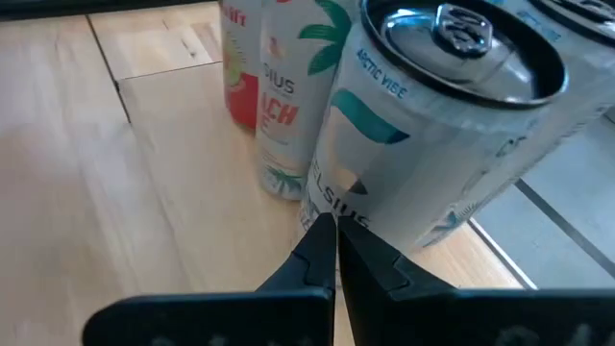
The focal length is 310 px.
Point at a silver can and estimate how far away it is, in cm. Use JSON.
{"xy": [445, 87], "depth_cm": 8.0}
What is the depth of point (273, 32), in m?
0.128
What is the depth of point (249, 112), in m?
0.232
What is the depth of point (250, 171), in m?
0.235
